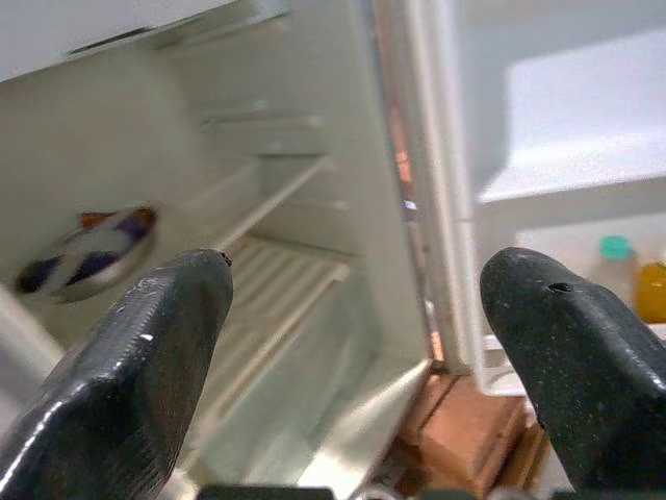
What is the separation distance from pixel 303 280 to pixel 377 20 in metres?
0.354

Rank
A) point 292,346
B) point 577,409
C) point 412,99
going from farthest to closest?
1. point 292,346
2. point 412,99
3. point 577,409

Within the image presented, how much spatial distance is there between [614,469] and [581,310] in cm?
2.4

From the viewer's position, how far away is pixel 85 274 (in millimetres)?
419

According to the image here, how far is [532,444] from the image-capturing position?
2.683ft

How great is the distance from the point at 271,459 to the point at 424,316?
0.308 metres

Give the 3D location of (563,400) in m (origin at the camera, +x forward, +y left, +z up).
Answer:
(0.074, -0.040, -0.027)

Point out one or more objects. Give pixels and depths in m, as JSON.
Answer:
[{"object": "dark bowl", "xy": [87, 250], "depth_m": 0.445}]

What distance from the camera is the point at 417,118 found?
441 millimetres

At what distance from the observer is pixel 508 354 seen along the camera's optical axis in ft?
0.309

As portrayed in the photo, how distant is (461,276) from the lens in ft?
1.590

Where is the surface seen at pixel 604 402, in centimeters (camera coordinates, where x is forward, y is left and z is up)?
(6.4, -4.1, -2.3)

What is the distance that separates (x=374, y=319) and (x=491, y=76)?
0.428m

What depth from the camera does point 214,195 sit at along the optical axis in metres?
0.473

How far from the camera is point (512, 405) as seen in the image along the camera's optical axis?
2.416 feet

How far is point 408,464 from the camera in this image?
0.742 m

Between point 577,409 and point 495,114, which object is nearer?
point 577,409

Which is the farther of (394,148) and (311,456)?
(311,456)
